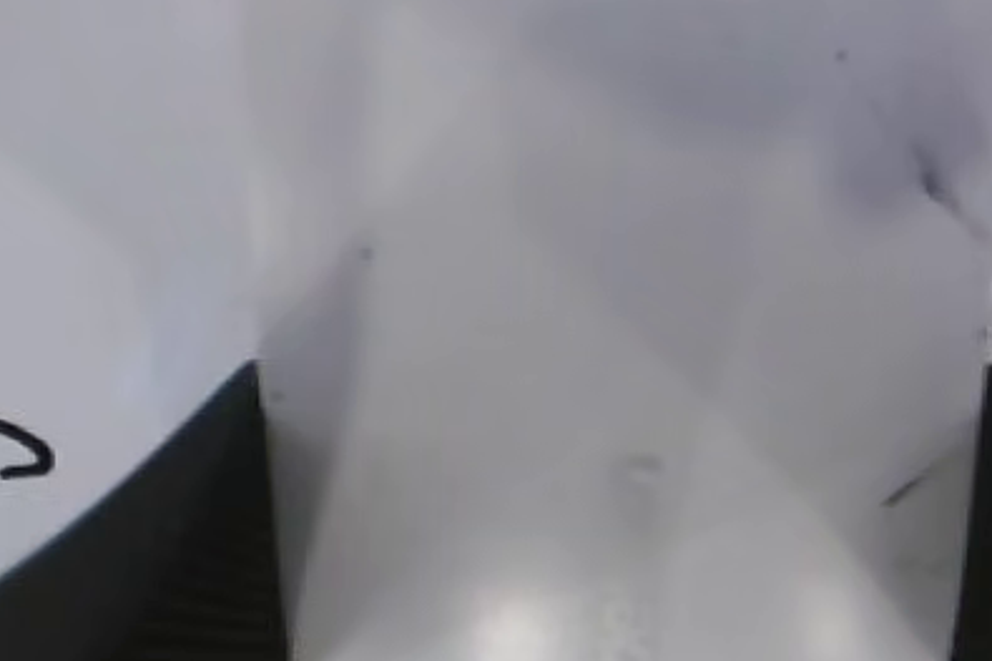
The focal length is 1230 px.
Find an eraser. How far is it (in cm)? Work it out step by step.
Location: (629, 255)
Edges: (274, 296), (985, 296)
Span in the image = 985 - 274 = 711 px
Actual span ≈ 5.8 cm
Distance from the camera = focal length · actual span / span in the image = 1230 · 5.8 / 711 = 10.0 cm
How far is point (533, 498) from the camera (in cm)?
10.5
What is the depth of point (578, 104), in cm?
9.6
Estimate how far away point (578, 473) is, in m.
0.104
